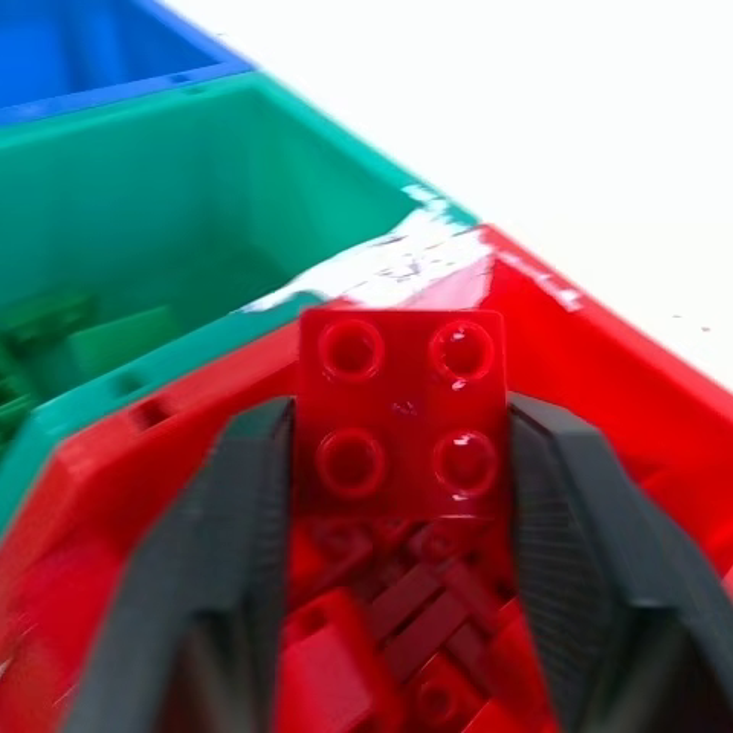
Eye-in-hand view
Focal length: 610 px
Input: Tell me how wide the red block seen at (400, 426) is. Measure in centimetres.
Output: 3.0 cm.
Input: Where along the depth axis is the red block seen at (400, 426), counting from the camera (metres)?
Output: 0.088 m.
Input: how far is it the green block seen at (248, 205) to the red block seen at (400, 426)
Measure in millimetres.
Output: 205 mm.
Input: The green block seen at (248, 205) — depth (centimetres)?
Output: 26.8 cm.
